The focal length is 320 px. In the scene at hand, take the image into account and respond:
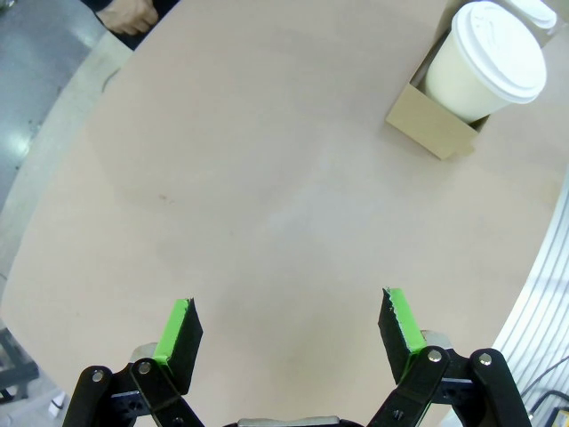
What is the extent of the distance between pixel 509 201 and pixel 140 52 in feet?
1.732

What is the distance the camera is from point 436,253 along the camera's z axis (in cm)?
33.4

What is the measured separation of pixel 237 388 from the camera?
12.92 inches

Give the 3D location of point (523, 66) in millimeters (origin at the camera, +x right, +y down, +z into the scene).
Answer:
(176, -112, 172)

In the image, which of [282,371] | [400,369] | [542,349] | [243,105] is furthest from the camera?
[542,349]

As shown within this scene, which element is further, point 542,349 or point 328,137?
point 542,349

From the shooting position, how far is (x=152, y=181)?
356 mm

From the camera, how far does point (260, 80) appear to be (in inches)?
14.31

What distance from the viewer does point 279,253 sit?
0.342 meters

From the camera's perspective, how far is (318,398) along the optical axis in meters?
0.323

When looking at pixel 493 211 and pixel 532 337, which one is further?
pixel 532 337

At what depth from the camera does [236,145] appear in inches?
14.02

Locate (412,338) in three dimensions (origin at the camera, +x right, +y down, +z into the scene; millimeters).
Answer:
(45, 42, 101)

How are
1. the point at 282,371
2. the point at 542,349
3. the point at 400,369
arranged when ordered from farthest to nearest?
the point at 542,349 → the point at 282,371 → the point at 400,369

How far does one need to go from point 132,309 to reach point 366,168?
316mm

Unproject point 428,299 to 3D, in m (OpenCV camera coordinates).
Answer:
(0.162, 0.091, 0.329)

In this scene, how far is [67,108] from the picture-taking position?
128.6 cm

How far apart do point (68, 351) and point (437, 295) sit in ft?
1.550

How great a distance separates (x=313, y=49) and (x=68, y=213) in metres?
0.380

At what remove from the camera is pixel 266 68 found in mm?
365

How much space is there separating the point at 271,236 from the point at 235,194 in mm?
61

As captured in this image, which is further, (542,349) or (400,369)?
(542,349)

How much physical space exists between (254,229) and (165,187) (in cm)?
11.6
